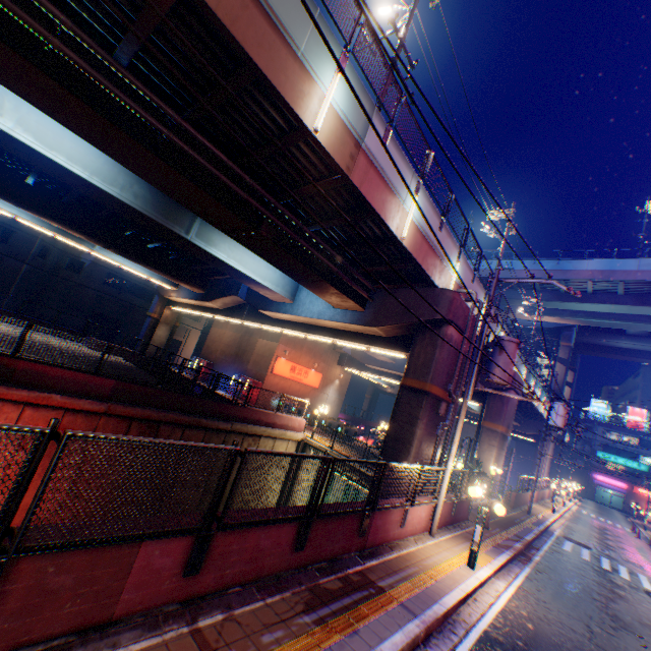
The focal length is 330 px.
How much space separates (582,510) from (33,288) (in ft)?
227

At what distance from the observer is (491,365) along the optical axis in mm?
11352

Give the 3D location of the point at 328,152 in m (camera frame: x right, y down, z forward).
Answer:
(0.07, -4.60, 8.62)

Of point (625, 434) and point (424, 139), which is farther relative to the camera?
point (625, 434)

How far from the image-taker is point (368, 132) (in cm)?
970

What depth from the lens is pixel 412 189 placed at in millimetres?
11906

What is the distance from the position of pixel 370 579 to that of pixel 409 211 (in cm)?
1099

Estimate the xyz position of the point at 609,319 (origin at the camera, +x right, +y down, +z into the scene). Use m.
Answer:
(36.22, -0.71, 41.47)

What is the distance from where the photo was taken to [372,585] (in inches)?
265

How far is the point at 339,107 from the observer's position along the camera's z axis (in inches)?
343

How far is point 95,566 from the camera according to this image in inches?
147

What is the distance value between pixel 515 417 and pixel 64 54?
5483 cm

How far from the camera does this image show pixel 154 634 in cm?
398

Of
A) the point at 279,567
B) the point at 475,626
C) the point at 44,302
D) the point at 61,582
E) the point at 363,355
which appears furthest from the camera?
the point at 44,302

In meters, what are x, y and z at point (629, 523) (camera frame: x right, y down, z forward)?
(40.14, 26.15, 43.03)

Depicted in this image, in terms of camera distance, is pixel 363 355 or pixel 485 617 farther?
pixel 363 355

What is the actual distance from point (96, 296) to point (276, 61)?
42.2 meters

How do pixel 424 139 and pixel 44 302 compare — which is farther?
pixel 44 302

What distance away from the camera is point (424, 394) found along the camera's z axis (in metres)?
13.8

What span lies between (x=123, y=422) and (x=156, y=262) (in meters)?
14.8

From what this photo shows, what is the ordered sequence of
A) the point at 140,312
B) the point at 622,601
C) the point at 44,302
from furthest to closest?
the point at 140,312, the point at 44,302, the point at 622,601

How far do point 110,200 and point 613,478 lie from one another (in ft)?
300

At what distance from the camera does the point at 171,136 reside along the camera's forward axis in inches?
339
